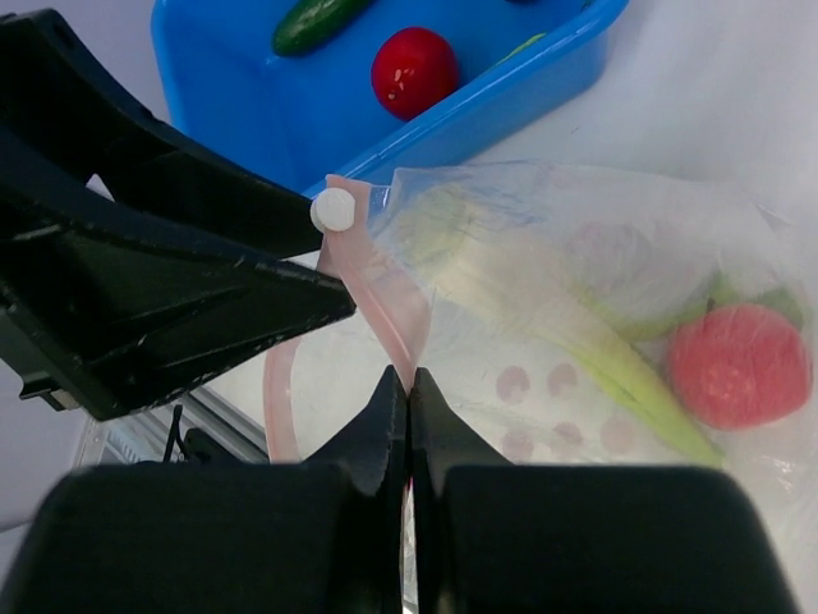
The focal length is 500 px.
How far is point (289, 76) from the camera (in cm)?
57.5
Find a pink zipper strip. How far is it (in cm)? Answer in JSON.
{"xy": [393, 301], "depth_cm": 16.0}
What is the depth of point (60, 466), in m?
0.720
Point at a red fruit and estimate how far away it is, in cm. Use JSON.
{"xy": [414, 72], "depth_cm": 41.8}
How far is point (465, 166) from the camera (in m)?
0.459
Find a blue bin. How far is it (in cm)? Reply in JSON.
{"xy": [256, 115], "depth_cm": 55.2}
